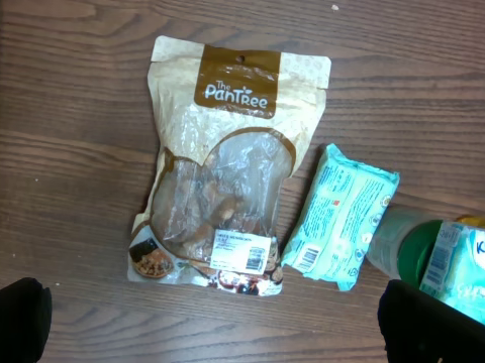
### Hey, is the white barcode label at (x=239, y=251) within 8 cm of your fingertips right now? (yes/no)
No

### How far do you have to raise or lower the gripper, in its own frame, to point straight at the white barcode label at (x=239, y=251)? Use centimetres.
10.8 cm down

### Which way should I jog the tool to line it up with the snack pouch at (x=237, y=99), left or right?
Right

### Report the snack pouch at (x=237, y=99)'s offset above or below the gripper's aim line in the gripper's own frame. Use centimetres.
1.3 cm up

